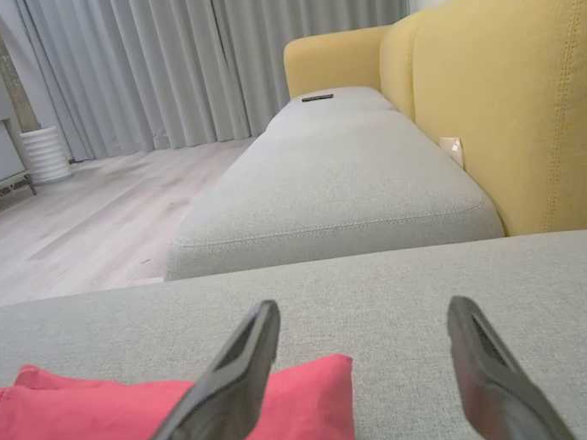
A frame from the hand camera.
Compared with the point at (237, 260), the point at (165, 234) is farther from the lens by 113.5 centimetres.
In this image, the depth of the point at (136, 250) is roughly 170.1 centimetres.
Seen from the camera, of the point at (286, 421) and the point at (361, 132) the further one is the point at (361, 132).
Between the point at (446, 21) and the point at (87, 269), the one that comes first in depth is the point at (446, 21).
